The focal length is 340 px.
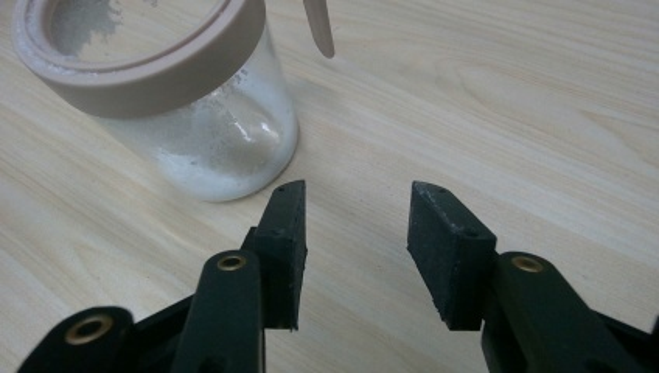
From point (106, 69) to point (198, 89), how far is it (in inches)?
0.97

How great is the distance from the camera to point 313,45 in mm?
217

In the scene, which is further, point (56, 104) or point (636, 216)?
point (56, 104)

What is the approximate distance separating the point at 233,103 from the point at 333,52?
0.269 feet

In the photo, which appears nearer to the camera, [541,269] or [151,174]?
[541,269]

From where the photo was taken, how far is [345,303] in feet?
0.497

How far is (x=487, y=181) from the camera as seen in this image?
17.0 centimetres

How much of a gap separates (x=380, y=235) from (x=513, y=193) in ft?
0.228

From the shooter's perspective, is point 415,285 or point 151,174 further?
point 151,174

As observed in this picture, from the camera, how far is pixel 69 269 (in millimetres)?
169

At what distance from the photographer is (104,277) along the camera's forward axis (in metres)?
0.166

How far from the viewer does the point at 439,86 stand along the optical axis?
0.643ft

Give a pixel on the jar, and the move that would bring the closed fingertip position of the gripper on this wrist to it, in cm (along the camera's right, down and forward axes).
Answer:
[168,94], offset (-5.6, -3.4, -1.3)

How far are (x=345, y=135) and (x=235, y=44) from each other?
9.4 cm

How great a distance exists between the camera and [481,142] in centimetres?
17.9

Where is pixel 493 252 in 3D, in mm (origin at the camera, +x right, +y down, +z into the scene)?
(35, 14, 72)

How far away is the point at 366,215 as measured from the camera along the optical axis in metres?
0.168

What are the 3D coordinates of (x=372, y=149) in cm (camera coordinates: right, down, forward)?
(2.3, -1.9, 18.2)
